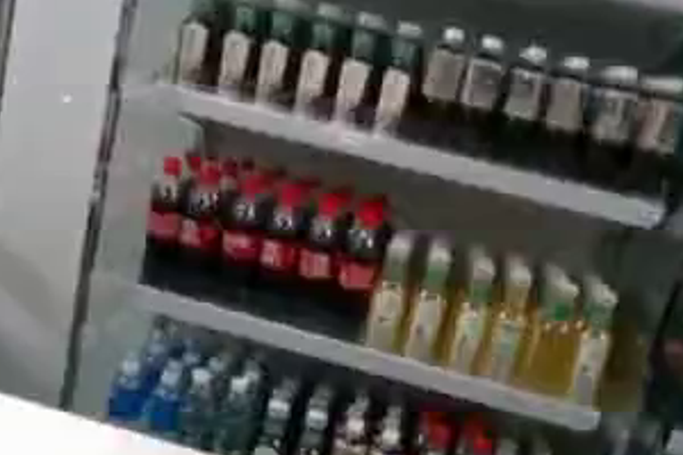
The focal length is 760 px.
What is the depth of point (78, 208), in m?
1.993
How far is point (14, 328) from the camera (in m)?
2.108
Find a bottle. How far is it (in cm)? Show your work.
Location: (429, 308)
Endpoints: (417, 357), (444, 240)
Size in pixels = √((444 - 417)² + (357 - 240)²) = 120 px
Physical size ≈ 21.7 cm
Depth = focal length · physical size / size in pixels = 760 · 21.7 / 120 = 137.4 cm
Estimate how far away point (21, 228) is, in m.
2.039
